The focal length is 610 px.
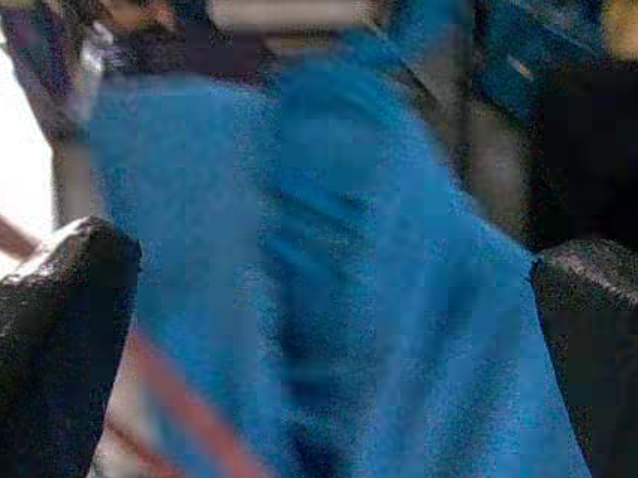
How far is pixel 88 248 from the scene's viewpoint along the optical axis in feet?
0.26

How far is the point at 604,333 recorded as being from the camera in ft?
0.27

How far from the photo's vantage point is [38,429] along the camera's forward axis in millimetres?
64

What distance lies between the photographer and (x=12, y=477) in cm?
6.0

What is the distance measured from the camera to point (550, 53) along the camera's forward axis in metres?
0.90

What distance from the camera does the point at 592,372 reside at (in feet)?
0.28

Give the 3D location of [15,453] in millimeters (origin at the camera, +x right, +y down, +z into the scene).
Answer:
(-31, 22, 61)

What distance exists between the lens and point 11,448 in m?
0.06

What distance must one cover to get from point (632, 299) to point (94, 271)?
2.69 inches

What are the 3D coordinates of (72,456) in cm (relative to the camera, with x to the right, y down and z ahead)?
(-3.0, 2.7, 7.2)

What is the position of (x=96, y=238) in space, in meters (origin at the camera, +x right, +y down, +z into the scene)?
(-0.031, 0.000, 0.083)

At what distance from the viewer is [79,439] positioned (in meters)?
0.07

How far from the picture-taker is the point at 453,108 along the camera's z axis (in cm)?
87.3
